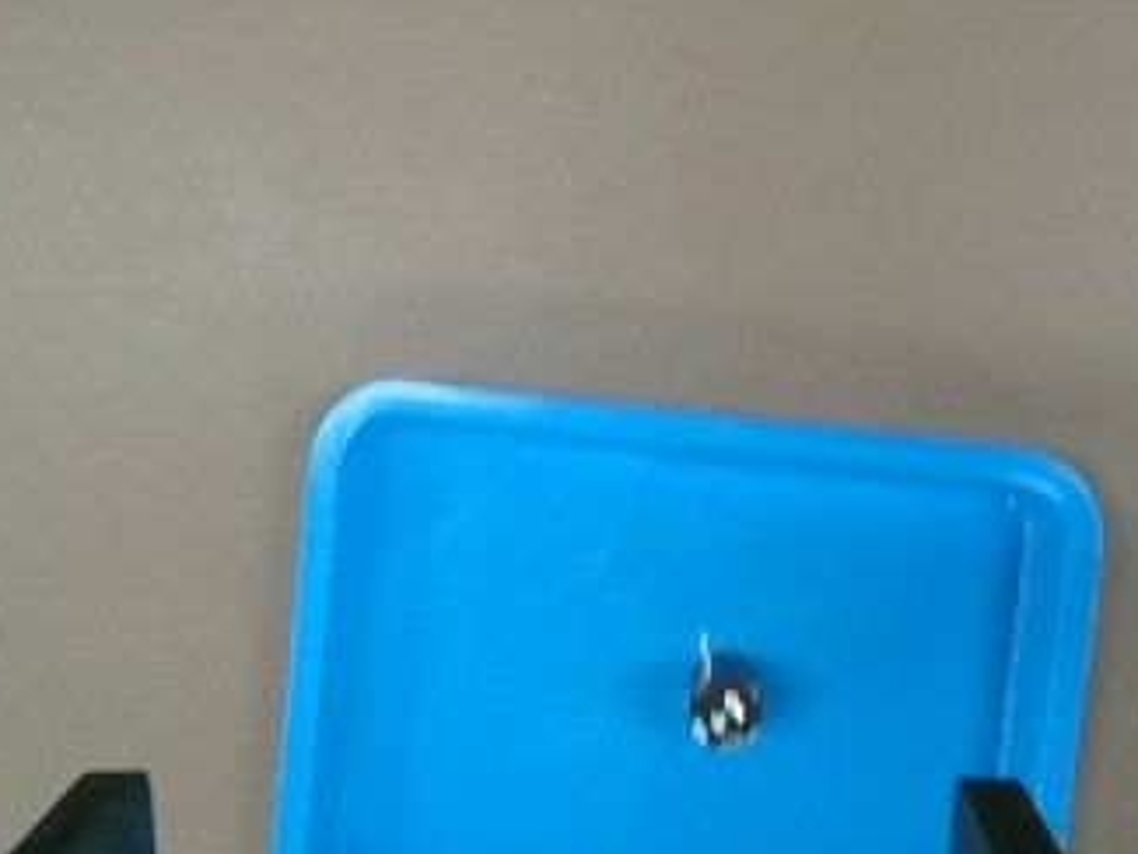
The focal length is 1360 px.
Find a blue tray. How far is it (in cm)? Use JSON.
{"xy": [505, 817], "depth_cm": 59.9}
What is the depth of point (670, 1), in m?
0.594
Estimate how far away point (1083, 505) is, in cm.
56.1
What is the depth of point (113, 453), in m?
0.607
